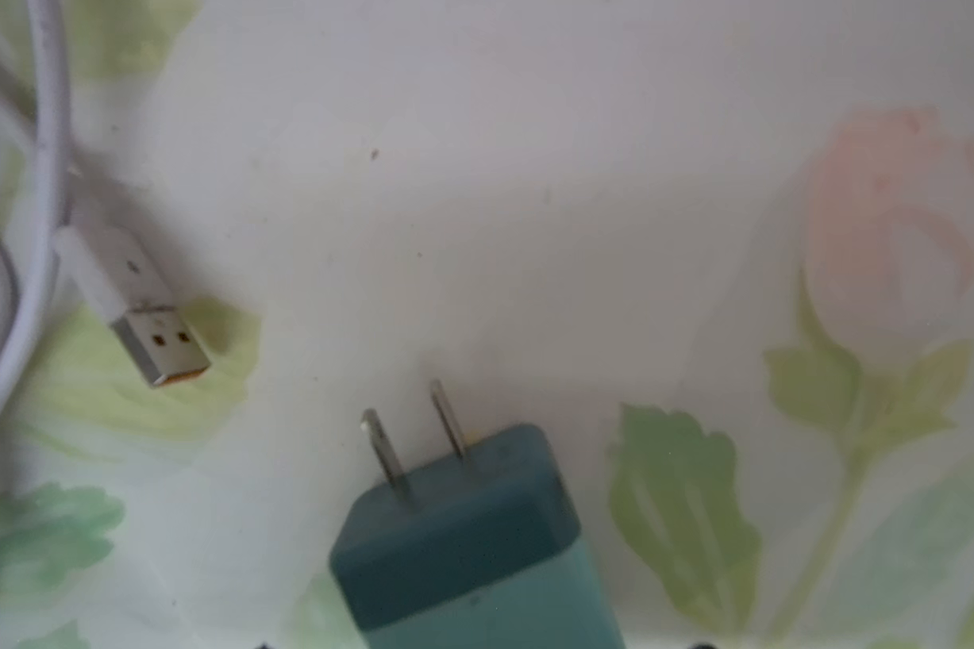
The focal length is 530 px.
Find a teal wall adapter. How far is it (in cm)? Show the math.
Location: (477, 595)
Opposite edges: (350, 615), (582, 527)
Span in pixels = sqrt((582 - 350)^2 + (615 - 527)^2) = 248 px
True span: about 4.2 cm
Depth = focal length * true span / span in pixels = 530 * 4.2 / 248 = 9.0 cm
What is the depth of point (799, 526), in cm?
11.3
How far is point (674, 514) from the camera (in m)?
0.11
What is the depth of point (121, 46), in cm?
9.5
